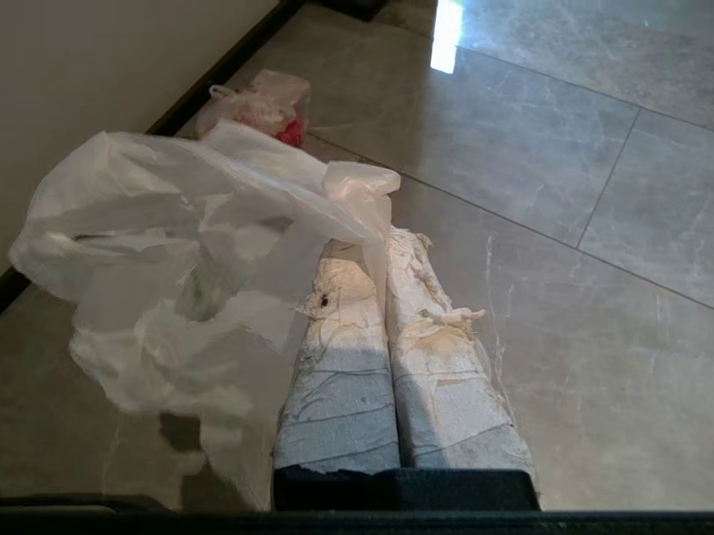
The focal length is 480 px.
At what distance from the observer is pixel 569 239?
0.816 meters

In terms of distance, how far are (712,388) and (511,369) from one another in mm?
277

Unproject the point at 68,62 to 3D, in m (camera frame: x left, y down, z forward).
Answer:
(0.441, -0.313, 0.707)

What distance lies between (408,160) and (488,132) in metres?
0.169

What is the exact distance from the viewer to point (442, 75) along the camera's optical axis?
101.6 cm

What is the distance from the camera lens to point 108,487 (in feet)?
2.108

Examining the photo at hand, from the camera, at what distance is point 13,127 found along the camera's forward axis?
0.674m

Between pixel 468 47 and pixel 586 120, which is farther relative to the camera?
pixel 468 47

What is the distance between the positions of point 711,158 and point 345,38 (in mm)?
765

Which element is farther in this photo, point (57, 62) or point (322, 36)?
point (322, 36)

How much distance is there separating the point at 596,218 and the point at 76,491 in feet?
2.988

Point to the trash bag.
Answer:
(168, 245)

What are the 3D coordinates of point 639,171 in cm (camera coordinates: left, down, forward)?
(-50.6, -17.3, 88.1)

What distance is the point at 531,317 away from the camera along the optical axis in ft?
2.464

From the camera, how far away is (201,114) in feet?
2.815

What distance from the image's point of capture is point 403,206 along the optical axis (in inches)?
33.64

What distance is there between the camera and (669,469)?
0.643 metres
